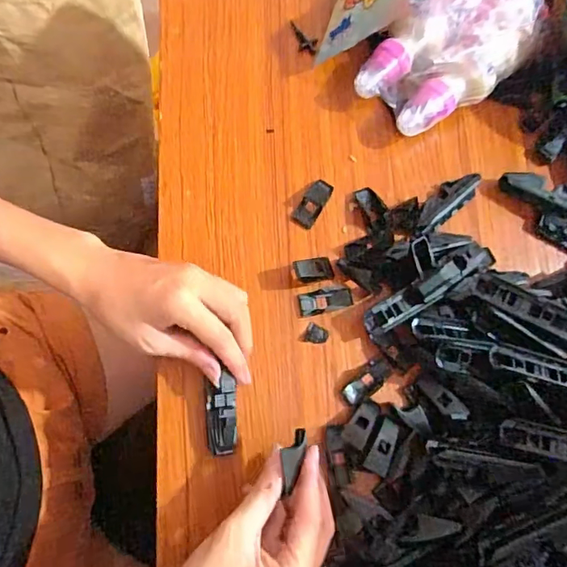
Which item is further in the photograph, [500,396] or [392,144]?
[392,144]

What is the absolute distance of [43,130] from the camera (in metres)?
0.716

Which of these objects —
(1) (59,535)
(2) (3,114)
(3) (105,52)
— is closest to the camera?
(1) (59,535)

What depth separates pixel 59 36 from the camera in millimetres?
612

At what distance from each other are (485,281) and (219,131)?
243mm

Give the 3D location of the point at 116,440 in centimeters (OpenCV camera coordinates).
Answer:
(-19.6, 18.5, 59.3)

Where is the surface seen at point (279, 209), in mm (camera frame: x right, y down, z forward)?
(-3, -59, 404)

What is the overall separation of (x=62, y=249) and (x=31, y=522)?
0.234 m

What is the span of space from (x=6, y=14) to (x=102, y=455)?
0.519 meters

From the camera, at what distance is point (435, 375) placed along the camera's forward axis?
37.5 centimetres

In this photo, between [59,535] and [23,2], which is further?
[23,2]

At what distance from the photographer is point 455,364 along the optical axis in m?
0.353

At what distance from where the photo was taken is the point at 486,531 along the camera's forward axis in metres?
0.319

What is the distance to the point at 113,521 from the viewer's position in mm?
563

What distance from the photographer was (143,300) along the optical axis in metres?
0.319

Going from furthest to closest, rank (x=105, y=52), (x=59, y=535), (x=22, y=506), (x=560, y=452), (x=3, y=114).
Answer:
(x=3, y=114)
(x=105, y=52)
(x=59, y=535)
(x=22, y=506)
(x=560, y=452)

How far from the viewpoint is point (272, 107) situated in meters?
0.427

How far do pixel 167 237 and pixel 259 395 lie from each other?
5.53 inches

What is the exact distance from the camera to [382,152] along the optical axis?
42.8 cm

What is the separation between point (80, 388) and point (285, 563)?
0.301 meters

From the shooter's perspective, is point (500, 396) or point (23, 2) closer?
point (500, 396)

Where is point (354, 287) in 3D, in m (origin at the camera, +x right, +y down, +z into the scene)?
(0.055, 0.003, 0.392)

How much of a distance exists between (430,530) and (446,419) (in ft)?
0.243
